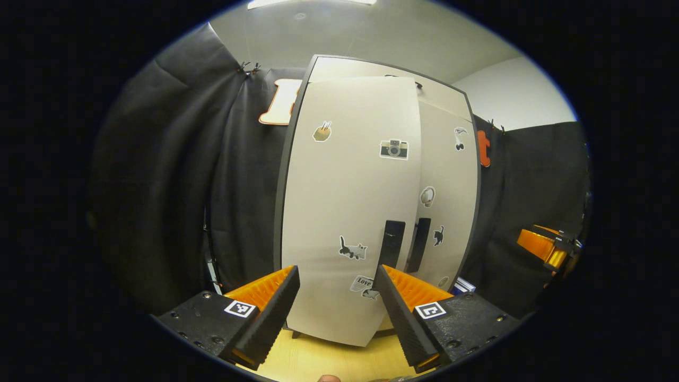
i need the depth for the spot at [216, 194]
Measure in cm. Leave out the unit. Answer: 61.6
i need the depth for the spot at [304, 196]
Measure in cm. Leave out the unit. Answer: 32.4
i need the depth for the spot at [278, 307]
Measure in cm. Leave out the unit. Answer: 7.7
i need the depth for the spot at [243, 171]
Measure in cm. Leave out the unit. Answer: 65.9
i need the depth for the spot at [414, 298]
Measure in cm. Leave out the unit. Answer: 7.9
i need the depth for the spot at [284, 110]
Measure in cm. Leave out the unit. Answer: 66.2
